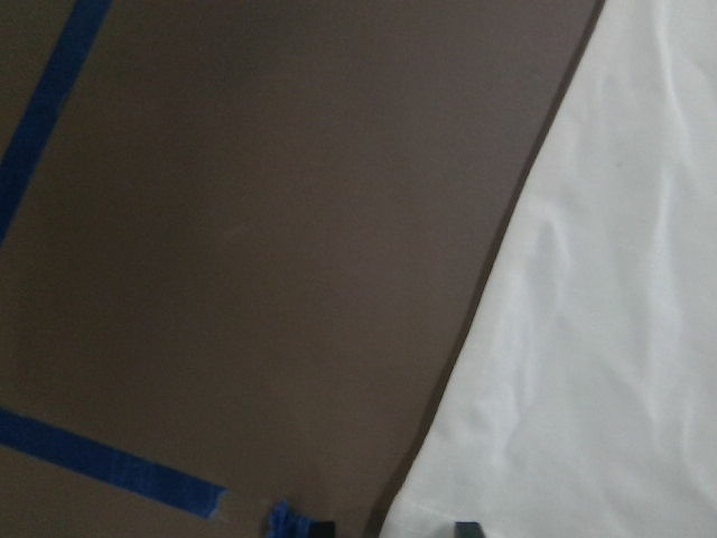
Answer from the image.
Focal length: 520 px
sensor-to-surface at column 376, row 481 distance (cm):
16.0
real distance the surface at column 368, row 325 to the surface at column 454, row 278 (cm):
3.1
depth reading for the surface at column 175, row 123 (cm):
16.3
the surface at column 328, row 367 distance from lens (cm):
16.2
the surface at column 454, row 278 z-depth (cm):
16.6
